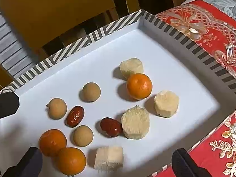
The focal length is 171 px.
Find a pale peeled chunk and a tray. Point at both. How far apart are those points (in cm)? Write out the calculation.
Pale peeled chunk: pixel (108, 157), depth ≈ 16.5 cm
Tray: pixel (79, 43), depth ≈ 26.6 cm
Difference in the image plane ≈ 15.9 cm
Depth difference = 26.6 − 16.5 = 10.1 cm
Distance = √(difference in the image plane² + depth difference²) = √(15.9² + 10.1²) = 18.8 cm
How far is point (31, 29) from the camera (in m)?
0.545
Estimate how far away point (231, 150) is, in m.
0.155
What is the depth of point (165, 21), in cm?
29.2
